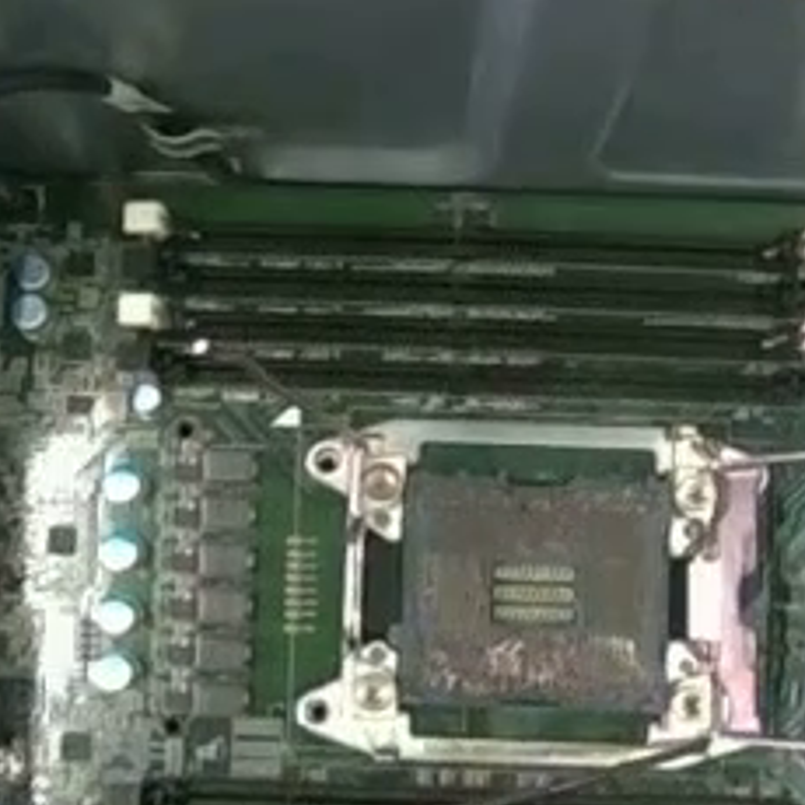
the cpu socket width estimate	3.4 inches
